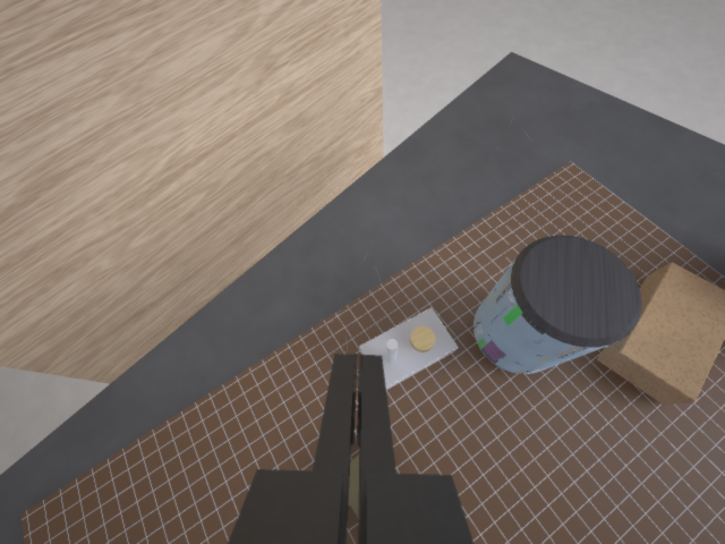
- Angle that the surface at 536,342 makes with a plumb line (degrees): 0
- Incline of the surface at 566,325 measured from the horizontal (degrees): 1
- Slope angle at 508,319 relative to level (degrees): 90
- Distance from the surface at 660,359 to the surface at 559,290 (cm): 13
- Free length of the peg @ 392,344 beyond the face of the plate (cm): 5
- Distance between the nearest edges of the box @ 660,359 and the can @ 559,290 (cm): 3
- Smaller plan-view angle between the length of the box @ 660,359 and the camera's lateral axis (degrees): 48
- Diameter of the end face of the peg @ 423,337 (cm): 2
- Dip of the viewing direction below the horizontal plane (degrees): 64
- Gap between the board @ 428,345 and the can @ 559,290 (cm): 2
